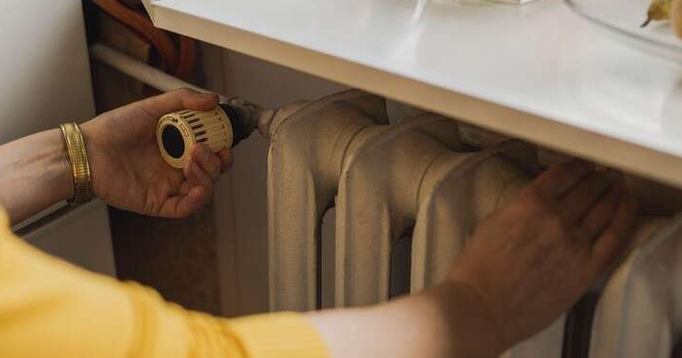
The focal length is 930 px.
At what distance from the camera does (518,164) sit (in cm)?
74

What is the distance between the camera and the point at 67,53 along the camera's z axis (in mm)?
977

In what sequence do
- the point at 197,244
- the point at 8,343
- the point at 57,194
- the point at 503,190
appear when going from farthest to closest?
the point at 197,244 > the point at 57,194 > the point at 503,190 > the point at 8,343

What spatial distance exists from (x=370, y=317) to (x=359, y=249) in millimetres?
238

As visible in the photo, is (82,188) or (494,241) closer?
(494,241)

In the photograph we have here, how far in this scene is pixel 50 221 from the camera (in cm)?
100

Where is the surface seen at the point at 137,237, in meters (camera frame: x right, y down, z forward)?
(-0.27, 0.08, 1.25)

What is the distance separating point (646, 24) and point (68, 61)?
0.61 metres

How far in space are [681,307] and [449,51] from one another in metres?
0.23

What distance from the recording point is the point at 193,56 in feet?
3.48

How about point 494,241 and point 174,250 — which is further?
point 174,250

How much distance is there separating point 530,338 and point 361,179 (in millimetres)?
190

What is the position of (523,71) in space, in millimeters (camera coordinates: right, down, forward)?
(121, -71, 613)

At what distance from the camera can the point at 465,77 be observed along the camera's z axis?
607mm

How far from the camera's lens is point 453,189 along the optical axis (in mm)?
714

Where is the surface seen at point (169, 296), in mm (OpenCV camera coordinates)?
(-239, 163, 1318)

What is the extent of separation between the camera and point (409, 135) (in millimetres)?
786

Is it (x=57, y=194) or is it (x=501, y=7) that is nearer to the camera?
(x=501, y=7)

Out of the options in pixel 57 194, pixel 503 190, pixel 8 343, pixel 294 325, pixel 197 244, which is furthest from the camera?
pixel 197 244

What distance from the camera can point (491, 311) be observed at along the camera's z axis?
59 cm

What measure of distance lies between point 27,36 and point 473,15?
1.53 feet

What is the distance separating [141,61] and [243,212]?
0.96ft

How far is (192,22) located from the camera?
777mm
